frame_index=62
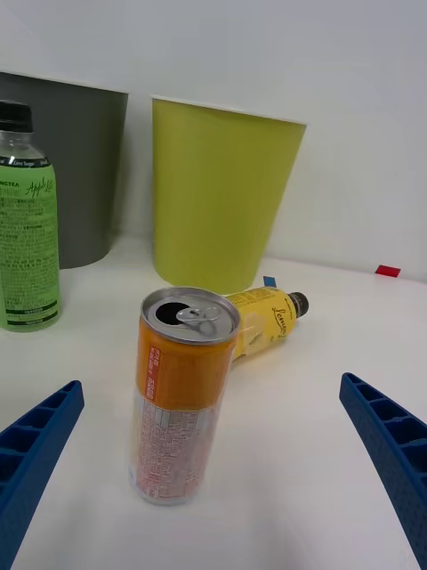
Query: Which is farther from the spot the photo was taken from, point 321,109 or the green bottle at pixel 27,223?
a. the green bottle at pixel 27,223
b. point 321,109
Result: b
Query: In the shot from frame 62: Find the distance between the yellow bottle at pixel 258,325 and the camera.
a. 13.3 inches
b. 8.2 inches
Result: a
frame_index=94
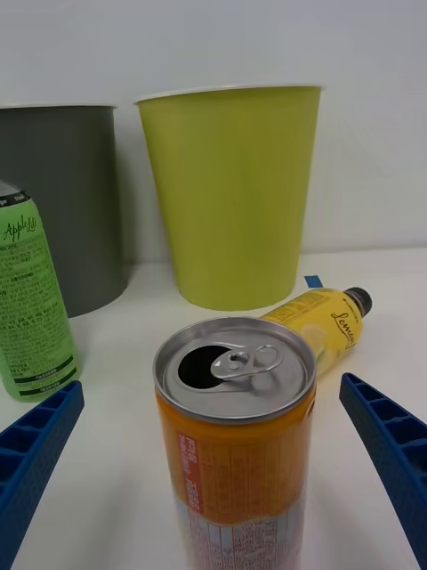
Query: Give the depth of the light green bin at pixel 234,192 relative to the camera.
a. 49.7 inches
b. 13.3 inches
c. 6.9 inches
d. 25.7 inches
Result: b
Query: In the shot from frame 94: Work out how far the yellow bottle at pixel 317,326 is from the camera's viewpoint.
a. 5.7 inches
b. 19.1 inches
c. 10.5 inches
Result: c
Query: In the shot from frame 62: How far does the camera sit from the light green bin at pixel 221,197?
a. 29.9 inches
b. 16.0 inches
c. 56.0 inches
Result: b
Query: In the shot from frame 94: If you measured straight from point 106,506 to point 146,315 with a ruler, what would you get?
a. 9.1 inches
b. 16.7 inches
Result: a
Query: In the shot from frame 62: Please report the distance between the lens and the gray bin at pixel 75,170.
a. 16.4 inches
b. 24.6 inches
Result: a
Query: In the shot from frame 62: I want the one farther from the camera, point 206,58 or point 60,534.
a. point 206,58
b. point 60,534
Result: a
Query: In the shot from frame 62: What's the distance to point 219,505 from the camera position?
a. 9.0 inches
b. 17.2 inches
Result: a
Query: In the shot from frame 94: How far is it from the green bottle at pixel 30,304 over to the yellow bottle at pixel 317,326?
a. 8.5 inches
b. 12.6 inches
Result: a
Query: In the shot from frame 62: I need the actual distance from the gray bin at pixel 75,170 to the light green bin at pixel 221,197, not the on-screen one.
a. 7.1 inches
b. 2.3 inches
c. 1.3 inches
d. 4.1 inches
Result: a
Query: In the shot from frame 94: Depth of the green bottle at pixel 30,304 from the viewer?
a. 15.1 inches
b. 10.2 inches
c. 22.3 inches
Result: b
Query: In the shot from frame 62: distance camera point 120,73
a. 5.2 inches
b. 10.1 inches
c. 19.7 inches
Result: c
